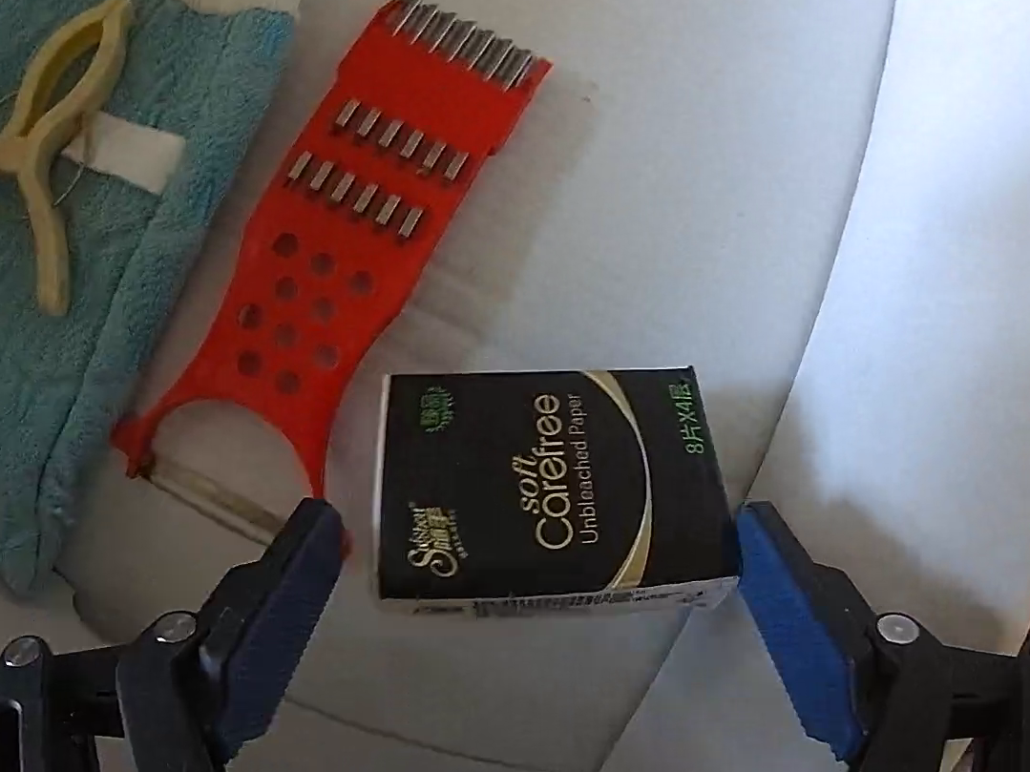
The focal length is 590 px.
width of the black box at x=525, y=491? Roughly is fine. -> It measures about 7 centimetres.
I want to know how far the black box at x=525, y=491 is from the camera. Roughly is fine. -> That's 10 centimetres.
